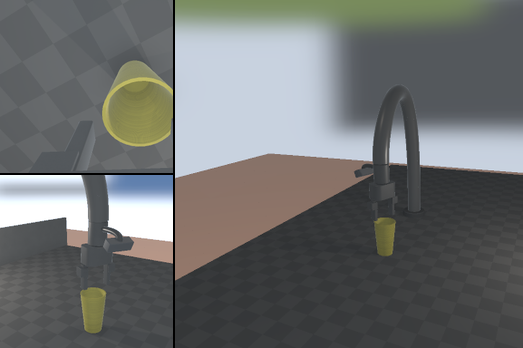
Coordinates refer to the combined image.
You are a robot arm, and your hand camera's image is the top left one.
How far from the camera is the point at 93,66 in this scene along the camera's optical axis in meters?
0.254

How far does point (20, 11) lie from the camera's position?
0.819 feet

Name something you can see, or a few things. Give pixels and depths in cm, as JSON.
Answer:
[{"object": "cup", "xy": [140, 106], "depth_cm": 21.5}]

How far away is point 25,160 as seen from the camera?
1.110 ft

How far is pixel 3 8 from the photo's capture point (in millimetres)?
252

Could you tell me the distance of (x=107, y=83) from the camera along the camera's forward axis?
259 mm

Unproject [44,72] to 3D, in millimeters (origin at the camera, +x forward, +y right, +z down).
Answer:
(272, -54, -19)

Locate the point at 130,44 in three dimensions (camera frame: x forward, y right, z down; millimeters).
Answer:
(234, 59, -55)

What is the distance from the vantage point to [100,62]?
25.1cm

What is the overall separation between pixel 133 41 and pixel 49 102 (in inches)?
6.00

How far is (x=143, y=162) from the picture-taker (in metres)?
0.298

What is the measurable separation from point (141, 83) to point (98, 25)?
9.5 cm

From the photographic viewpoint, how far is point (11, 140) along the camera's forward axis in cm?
32.7
